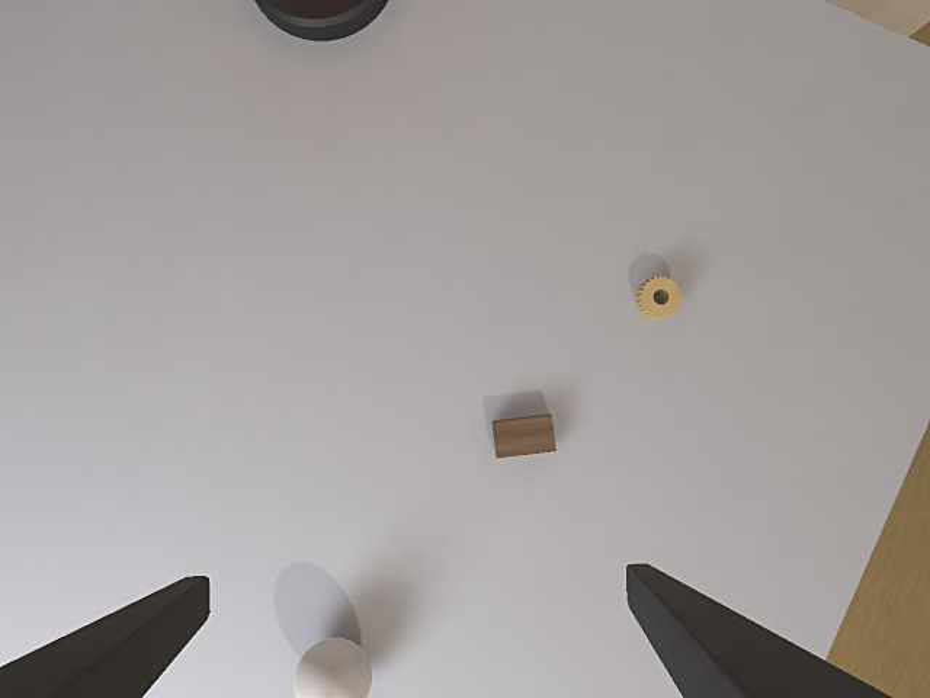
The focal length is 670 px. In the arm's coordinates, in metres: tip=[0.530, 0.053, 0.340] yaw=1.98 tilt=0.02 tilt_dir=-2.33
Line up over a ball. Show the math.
Ball: at (333, 671)
Where the gripper would land: (446, 444)
Gap right in the image ≈ -0.062 m
Gap up in the image ≈ -0.114 m
Image right, in the arm's axes = (cos(yaw), sin(yaw)) = (cos(1.98), sin(1.98)) = (-0.398, 0.917)
Image up, in the arm's axes = (-sin(yaw), cos(yaw)) = (-0.917, -0.398)
Move = gap right × image right + gap up × image up = -0.062 × (-0.398, 0.917) + (-0.114) × (-0.917, -0.398) = (0.129, -0.011) m
Target = tip + move = (0.530, 0.053) + (0.129, -0.011) = (0.659, 0.042) m
Length of the move = √(0.129² + (-0.011)²) = 0.129 m
Lined up before the move (within 0.02 m)? 0.129 ≥ 0.02, so no
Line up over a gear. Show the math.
Gear: at (667, 293)
Where the gripper would land: (446, 444)
Gap right in the image ≈ 0.130 m
Gap up in the image ≈ 0.086 m
Image right, in the arm's axes = (cos(yaw), sin(yaw)) = (cos(1.98), sin(1.98)) = (-0.398, 0.917)
Image up, in the arm's axes = (-sin(yaw), cos(yaw)) = (-0.917, -0.398)
Move = gap right × image right + gap up × image up = 0.130 × (-0.398, 0.917) + 0.086 × (-0.917, -0.398) = (-0.131, 0.085) m
Target = tip + move = (0.530, 0.053) + (-0.131, 0.085) = (0.399, 0.138) m
Length of the move = √((-0.131)² + 0.085²) = 0.156 m
Lined up before the move (within 0.02 m)? 0.156 ≥ 0.02, so no
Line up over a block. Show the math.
Block: at (523, 435)
Where the gripper would land: (446, 444)
Gap right in the image ≈ 0.045 m
Gap up in the image ≈ 0.006 m
Image right, in the arm's axes = (cos(yaw), sin(yaw)) = (cos(1.98), sin(1.98)) = (-0.398, 0.917)
Image up, in the arm's axes = (-sin(yaw), cos(yaw)) = (-0.917, -0.398)
Move = gap right × image right + gap up × image up = 0.045 × (-0.398, 0.917) + 0.006 × (-0.917, -0.398) = (-0.023, 0.039) m
Target = tip + move = (0.530, 0.053) + (-0.023, 0.039) = (0.507, 0.092) m
Length of the move = √((-0.023)² + 0.039²) = 0.045 m
Lined up before the move (within 0.02 m)? 0.045 ≥ 0.02, so no
